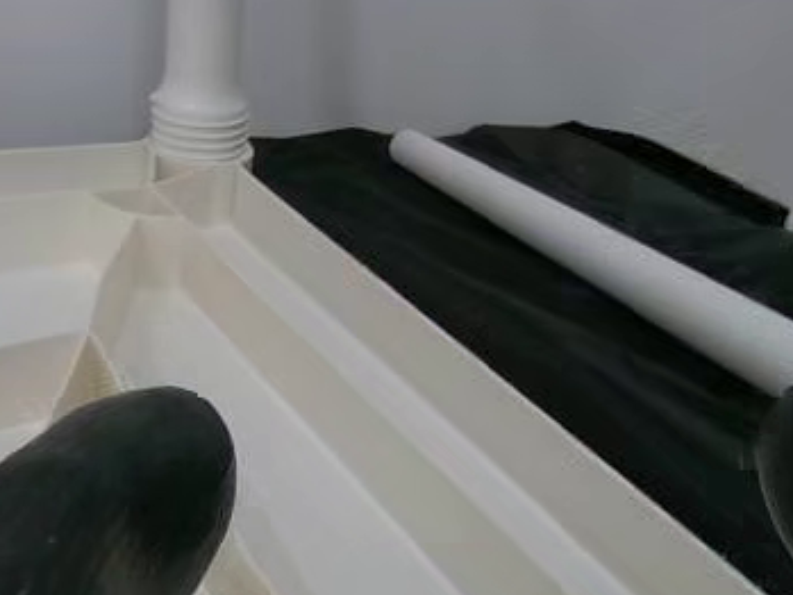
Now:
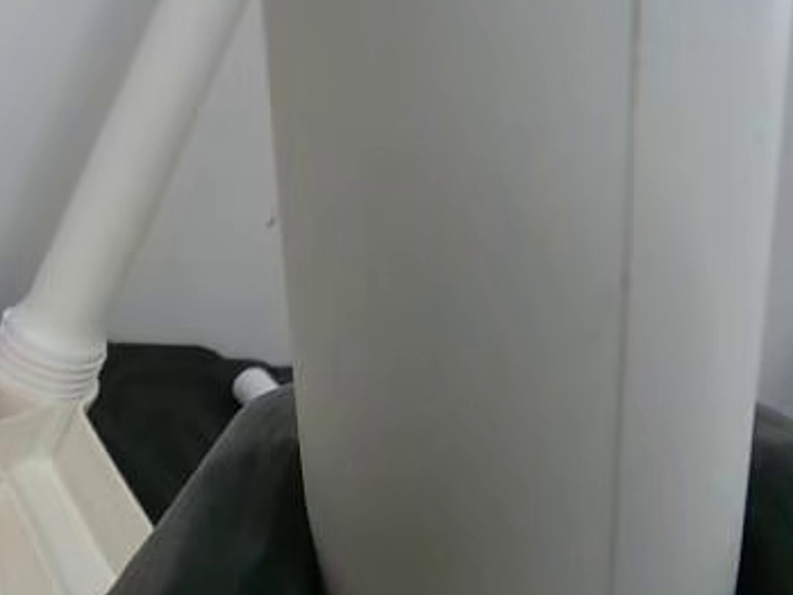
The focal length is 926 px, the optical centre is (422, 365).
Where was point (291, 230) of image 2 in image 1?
moved
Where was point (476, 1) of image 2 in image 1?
out of view
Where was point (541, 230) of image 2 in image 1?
out of view
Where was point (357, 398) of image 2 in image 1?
out of view
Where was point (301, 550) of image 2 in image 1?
on the gripper
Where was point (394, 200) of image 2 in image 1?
out of view
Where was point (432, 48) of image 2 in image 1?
out of view
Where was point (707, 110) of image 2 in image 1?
out of view
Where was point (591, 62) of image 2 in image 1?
out of view
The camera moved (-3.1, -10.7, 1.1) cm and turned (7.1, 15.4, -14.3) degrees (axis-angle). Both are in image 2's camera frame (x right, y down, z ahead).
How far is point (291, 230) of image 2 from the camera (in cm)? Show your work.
Match in image 1: it moved, so can't triangulate
Depth by eye ≈ 6.2 cm
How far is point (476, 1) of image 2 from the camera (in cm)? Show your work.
Match in image 1: out of view, so can't triangulate
Depth by eye ≈ 5.4 cm
